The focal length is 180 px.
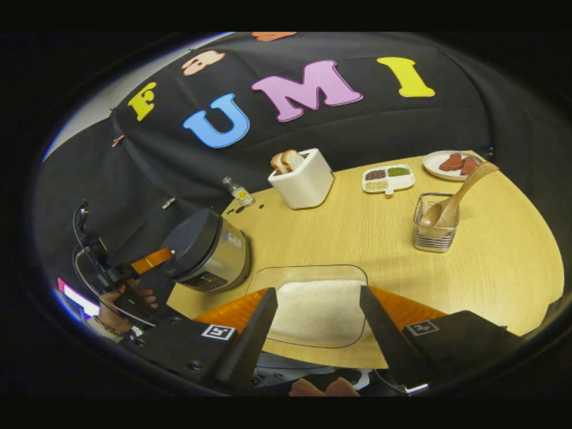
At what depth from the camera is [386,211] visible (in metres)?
0.399

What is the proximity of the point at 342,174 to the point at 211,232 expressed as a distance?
19.84 inches

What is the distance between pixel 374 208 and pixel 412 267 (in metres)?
0.216

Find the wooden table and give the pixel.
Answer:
[498, 262]

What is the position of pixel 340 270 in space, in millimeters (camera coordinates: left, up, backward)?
(-99, -118, -308)

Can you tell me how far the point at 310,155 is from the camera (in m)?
0.536

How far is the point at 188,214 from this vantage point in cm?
108.2

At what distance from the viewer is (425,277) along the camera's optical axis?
22.3 centimetres

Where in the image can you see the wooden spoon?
(456, 199)

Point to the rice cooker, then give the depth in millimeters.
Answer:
(206, 250), 373 millimeters

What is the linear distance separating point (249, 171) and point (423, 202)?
82.3cm

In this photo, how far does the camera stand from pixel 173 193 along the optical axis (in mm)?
952

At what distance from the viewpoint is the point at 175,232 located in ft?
1.572

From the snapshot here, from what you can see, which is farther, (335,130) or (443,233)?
(335,130)

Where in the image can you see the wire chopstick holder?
(434,229)

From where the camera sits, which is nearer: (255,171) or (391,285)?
(391,285)

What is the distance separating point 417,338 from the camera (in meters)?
0.044

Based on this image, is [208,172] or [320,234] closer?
[320,234]

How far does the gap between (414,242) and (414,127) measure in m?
0.590

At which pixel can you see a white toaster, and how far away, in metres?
[304, 177], 0.494 metres

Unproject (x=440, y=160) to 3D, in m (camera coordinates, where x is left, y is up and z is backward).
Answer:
(-0.492, 0.224, -0.392)

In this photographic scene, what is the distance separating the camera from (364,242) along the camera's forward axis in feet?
1.202

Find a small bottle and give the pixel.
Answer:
(238, 192)
